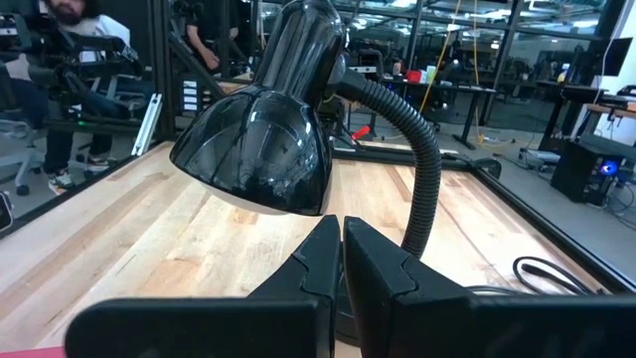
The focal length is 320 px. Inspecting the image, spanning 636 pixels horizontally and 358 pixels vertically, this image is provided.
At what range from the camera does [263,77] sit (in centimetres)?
24.0

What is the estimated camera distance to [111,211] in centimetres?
44.5

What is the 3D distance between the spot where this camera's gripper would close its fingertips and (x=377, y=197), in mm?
488

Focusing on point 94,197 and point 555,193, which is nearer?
point 94,197

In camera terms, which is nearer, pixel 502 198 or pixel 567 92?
pixel 502 198

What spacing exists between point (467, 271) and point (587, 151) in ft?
11.030

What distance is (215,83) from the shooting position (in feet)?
2.368

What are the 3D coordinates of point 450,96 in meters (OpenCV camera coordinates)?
(1.889, -1.118, 4.545)

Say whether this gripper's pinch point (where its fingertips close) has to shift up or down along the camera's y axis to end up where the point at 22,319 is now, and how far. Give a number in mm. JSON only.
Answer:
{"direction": "down", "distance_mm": 104}

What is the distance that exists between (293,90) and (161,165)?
0.469m

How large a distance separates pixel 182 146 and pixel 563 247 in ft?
1.760

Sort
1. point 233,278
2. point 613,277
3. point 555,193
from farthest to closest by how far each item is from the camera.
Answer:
point 555,193, point 613,277, point 233,278

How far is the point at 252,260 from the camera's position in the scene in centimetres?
38.3

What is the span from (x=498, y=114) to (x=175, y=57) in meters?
4.823

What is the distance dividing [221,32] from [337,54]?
188.3 cm

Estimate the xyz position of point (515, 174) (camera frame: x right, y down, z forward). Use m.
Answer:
(2.139, -0.019, 3.461)

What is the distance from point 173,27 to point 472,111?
14.867 feet

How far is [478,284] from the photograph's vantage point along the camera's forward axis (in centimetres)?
38.4

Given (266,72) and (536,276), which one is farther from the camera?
(536,276)

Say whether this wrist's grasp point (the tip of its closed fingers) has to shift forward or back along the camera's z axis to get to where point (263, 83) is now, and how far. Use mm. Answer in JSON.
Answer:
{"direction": "forward", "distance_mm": 130}

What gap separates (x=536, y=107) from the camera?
430.9cm

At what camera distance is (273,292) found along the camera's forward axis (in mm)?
59

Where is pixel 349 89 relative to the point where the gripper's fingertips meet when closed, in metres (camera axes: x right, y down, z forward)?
(0.015, -0.086, 0.141)

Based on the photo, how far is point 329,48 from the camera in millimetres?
239

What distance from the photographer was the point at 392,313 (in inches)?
2.40

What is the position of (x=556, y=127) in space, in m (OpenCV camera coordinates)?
(2.832, -0.571, 3.774)

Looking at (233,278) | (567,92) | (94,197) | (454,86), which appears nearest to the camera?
(233,278)
